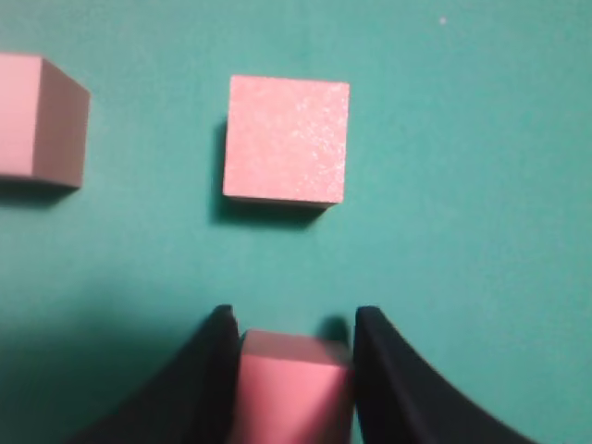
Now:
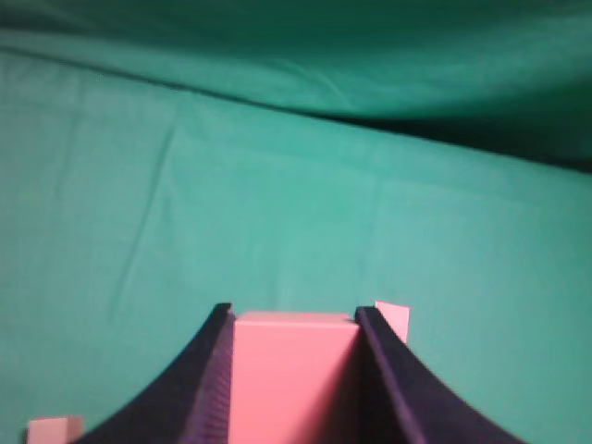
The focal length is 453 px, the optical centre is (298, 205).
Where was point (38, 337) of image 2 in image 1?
out of view
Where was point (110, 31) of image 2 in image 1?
out of view
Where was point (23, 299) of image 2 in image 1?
out of view
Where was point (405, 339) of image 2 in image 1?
[340, 202]
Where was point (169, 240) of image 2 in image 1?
out of view
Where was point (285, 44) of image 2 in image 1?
out of view
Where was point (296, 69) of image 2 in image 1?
out of view
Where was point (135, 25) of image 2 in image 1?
out of view
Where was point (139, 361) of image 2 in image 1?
out of view
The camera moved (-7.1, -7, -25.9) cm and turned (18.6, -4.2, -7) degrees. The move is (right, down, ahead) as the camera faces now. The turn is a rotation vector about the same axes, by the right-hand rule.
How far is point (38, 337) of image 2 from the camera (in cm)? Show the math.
Match in image 1: out of view, so can't triangulate
Depth by eye ≈ 40.5 cm
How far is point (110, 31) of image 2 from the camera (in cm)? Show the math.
Match in image 1: out of view, so can't triangulate
Depth by eye ≈ 48.9 cm
